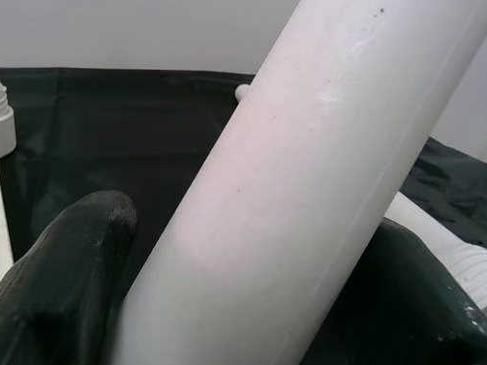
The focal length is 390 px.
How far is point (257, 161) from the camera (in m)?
0.07
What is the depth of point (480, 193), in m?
0.41
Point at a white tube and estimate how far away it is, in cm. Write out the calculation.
Location: (264, 238)
Edges: (220, 135), (377, 225)
Span in the image = √((377 - 220)² + (225 - 135)²) = 181 px
Actual span ≈ 3.2 cm
Depth = focal length × actual span / span in the image = 390 × 3.2 / 181 = 6.9 cm
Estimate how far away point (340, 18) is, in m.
0.07
